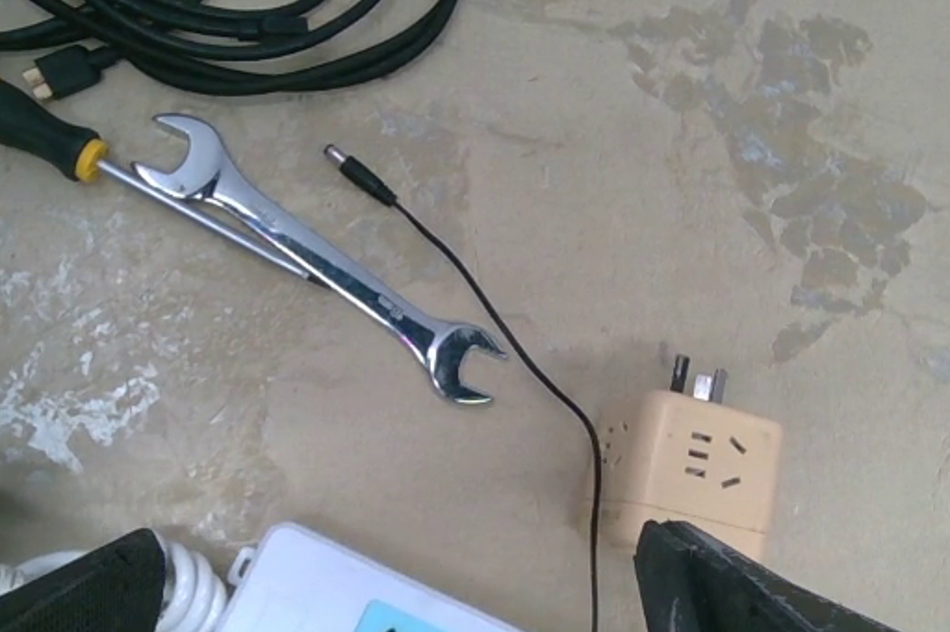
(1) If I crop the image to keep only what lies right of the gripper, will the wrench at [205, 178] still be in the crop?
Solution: no
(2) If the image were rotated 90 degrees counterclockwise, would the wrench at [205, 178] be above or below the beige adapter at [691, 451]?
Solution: below
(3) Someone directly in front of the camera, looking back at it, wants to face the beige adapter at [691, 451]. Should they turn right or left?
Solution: left
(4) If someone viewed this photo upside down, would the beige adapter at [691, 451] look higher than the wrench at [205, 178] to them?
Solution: yes
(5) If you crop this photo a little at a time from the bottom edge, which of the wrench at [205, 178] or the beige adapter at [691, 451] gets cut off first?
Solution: the beige adapter
